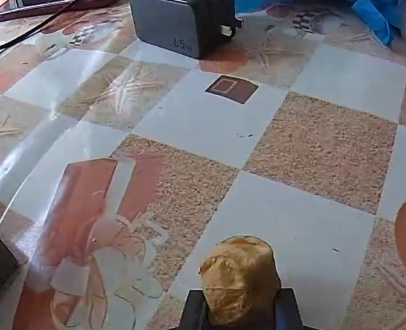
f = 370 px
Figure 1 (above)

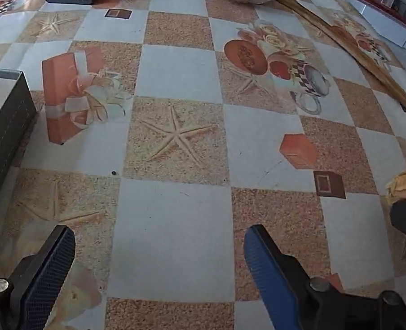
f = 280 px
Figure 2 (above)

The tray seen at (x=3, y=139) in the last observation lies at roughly 12.4 cm from the camera.
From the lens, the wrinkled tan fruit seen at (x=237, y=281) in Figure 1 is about 10.8 cm away.
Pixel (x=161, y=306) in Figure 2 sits 12.0 cm from the camera.
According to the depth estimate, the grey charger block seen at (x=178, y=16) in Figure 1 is 22.2 cm from the camera.
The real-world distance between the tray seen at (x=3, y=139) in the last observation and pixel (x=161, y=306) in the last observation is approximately 12.4 cm.
